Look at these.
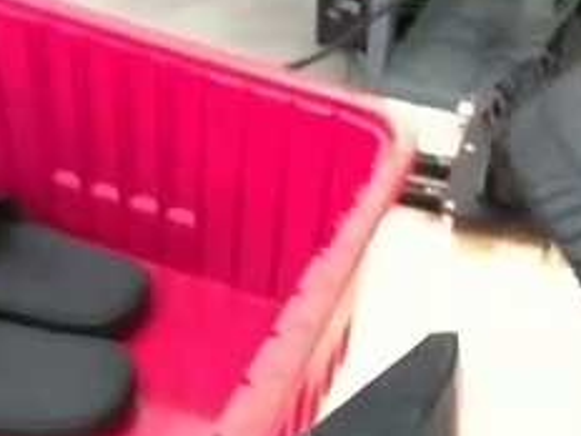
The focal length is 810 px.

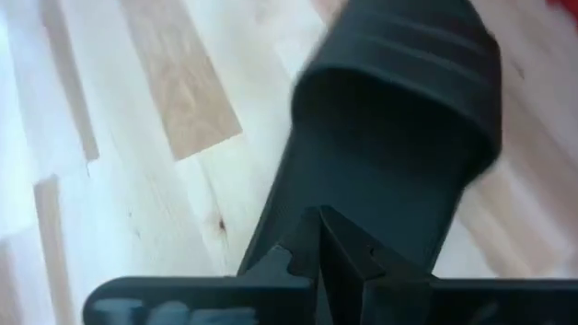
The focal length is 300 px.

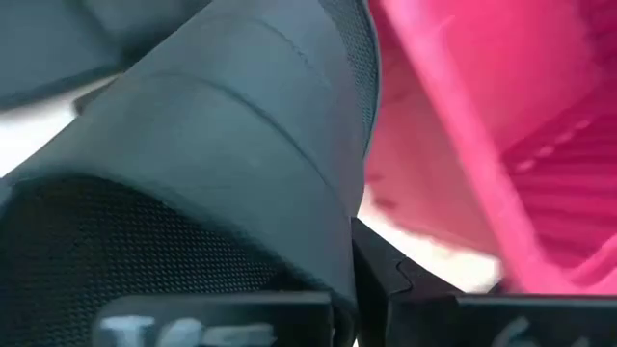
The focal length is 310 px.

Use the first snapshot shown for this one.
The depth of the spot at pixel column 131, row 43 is 23.7 inches.
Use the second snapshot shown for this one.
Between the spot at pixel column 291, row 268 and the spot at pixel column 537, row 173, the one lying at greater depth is the spot at pixel column 537, row 173.
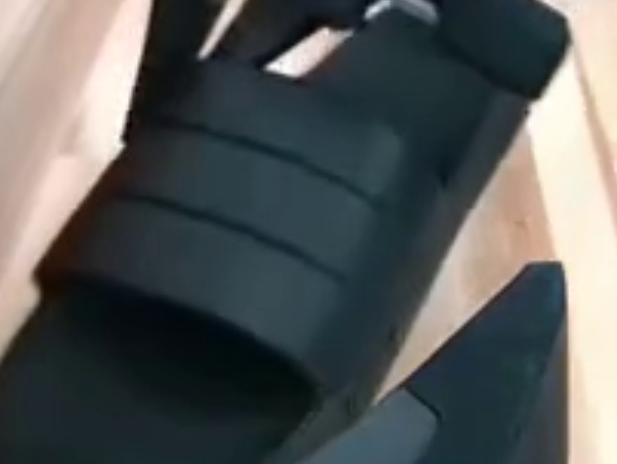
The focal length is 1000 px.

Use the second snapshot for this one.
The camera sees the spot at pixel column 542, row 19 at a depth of 8.2 inches.
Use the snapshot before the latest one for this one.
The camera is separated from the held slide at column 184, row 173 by 2.4 inches.
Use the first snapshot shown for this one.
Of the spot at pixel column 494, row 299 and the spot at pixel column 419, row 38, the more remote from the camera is the spot at pixel column 419, row 38.
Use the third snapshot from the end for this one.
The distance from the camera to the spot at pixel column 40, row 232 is 6.8 inches.
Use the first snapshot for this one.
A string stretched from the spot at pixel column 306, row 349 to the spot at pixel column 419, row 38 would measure 91.6 inches.
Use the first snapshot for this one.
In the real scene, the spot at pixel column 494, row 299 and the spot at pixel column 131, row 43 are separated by 14.1 inches, point to point.
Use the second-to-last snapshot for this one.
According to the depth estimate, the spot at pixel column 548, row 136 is 14.5 inches from the camera.
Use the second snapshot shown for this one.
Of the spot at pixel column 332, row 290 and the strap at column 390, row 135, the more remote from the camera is the strap at column 390, row 135.
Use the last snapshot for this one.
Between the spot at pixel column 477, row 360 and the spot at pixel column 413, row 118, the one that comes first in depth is the spot at pixel column 477, row 360.
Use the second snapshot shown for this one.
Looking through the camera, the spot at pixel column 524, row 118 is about 7.2 inches away.
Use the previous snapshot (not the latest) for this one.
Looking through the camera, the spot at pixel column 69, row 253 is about 3.3 inches away.
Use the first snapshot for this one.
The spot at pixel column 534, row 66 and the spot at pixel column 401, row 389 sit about 26.3 inches from each other.
